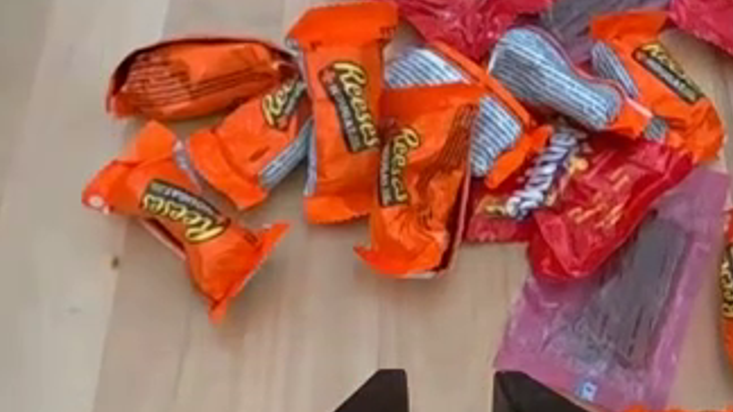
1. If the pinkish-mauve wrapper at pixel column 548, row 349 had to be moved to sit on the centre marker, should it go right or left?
Left.
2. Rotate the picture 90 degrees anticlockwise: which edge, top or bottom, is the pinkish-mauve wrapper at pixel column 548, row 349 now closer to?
Top.
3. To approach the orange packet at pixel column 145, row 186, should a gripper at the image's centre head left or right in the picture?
Left.
